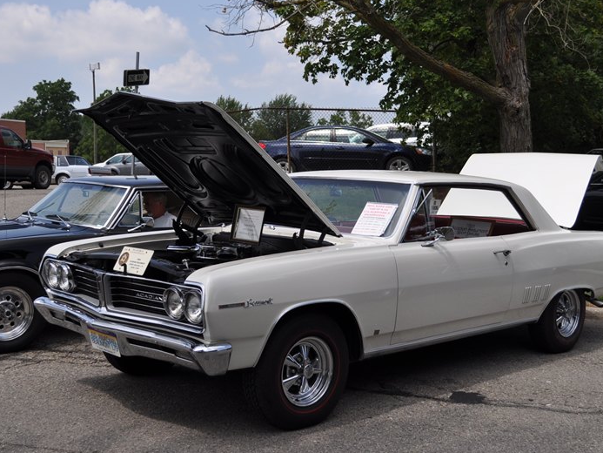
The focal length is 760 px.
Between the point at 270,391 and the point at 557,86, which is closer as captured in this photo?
the point at 270,391

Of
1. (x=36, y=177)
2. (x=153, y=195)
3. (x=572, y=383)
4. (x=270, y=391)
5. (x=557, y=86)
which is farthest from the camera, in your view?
(x=36, y=177)

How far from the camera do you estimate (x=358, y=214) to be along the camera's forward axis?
545 cm

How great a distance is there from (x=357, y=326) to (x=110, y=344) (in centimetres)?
149

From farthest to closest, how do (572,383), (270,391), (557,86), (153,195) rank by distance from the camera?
(557,86) > (153,195) > (572,383) > (270,391)

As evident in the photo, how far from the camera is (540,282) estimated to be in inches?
235

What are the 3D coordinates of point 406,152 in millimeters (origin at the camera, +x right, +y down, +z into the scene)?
(2468, -1723, 17807)

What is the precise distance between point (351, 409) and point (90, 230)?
3.17 metres

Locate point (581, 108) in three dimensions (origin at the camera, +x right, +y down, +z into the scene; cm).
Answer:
(693, -292, 1863)

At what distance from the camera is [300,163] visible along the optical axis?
17.4 metres

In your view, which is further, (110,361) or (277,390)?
(110,361)

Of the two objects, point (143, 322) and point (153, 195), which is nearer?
point (143, 322)

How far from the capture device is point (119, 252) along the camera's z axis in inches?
211

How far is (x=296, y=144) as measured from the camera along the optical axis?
17.3 metres

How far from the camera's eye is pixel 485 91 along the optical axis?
43.8ft

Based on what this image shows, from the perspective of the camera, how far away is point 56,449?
4180 mm

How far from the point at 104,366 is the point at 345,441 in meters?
2.32

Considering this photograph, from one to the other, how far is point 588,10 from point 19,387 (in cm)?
1354

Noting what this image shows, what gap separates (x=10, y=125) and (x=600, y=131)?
171 feet

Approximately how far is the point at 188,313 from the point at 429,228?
200cm

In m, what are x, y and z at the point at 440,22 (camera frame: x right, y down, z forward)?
(3.10, -4.55, 16.87)

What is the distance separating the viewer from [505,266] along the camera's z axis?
5684 mm

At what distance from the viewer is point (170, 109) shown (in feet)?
15.9
